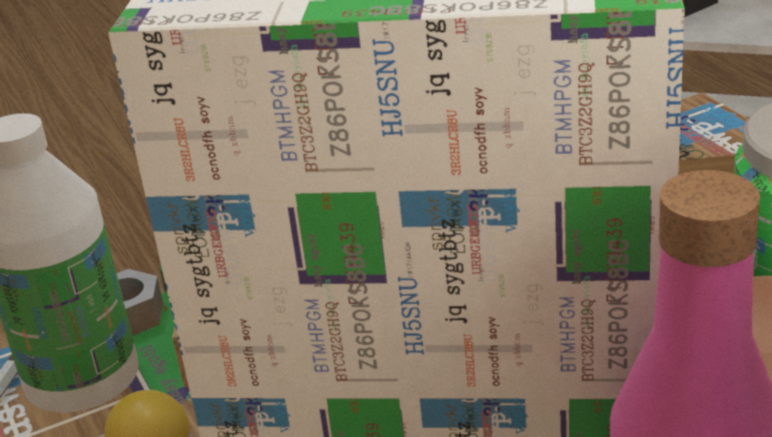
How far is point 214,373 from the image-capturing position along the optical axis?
494 mm

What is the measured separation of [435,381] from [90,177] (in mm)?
2016

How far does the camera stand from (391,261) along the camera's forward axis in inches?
17.93

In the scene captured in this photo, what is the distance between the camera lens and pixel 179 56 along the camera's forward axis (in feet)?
1.378

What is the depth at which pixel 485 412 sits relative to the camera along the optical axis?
48.9 centimetres

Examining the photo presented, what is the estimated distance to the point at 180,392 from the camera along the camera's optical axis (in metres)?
0.699

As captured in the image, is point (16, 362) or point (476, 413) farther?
point (16, 362)

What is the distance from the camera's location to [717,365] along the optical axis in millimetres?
407

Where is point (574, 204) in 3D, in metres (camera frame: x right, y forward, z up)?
(0.065, 0.434, 0.005)

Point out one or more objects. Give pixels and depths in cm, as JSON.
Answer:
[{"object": "bottle", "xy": [57, 279], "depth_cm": 64.9}]

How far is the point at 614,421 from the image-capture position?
0.441 metres

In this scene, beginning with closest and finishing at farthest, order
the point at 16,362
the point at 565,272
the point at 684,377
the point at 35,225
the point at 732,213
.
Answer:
the point at 732,213, the point at 684,377, the point at 565,272, the point at 35,225, the point at 16,362

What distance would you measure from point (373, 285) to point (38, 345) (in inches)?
10.92

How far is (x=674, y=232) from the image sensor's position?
15.31 inches

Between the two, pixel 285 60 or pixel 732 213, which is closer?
pixel 732 213

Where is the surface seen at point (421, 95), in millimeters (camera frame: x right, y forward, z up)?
(12, 418, 41)

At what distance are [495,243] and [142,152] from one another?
0.128 metres

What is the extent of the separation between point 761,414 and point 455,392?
0.391 ft
